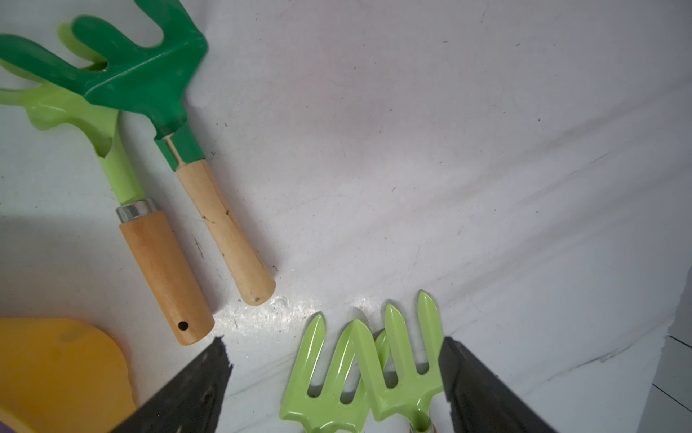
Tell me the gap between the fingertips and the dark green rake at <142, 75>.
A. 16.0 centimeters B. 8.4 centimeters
A.
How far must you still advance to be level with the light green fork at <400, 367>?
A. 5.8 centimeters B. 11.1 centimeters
A.
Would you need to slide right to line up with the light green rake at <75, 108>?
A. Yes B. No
B.
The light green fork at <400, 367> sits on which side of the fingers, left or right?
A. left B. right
B.
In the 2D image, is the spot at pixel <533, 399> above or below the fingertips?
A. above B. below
B.
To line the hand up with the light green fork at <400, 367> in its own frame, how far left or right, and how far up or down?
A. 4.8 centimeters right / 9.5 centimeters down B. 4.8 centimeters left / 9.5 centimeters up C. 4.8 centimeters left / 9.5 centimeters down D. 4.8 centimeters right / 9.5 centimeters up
A.
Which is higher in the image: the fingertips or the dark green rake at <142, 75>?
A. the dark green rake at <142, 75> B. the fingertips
A.
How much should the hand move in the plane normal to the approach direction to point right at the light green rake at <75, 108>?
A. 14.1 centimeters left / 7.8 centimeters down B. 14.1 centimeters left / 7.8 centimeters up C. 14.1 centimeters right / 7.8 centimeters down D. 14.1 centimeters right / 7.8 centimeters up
B.
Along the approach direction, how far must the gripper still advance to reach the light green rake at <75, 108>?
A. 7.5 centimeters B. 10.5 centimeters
A.
